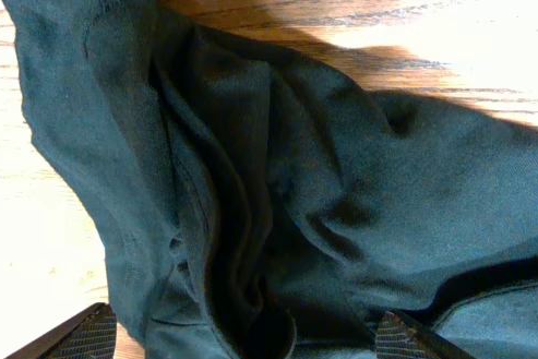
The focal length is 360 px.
left or right the dark fabric at x=305, y=202:
right
